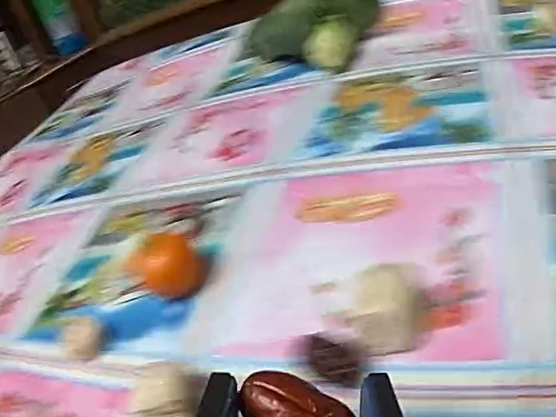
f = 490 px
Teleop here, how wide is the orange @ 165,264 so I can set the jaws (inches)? 1.4 inches
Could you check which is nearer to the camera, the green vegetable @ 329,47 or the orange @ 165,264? the orange
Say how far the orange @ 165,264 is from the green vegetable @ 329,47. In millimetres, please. 263 millimetres
